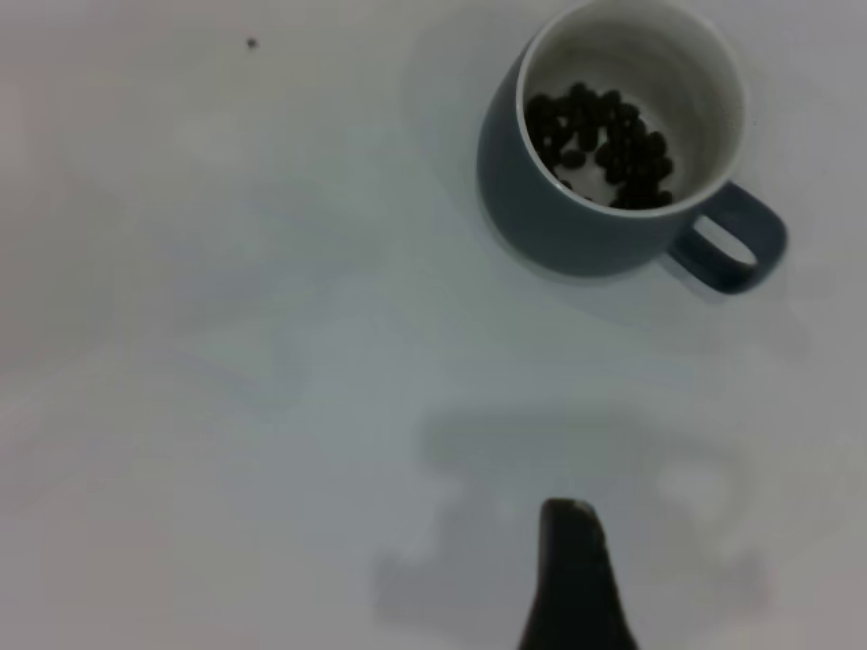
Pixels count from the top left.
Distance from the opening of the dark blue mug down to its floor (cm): 7.6 centimetres
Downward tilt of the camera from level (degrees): 82 degrees
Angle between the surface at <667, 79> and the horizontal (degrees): 83 degrees
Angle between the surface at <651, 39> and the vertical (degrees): 6 degrees
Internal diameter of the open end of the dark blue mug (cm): 8.0 centimetres
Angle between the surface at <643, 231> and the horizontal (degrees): 84 degrees
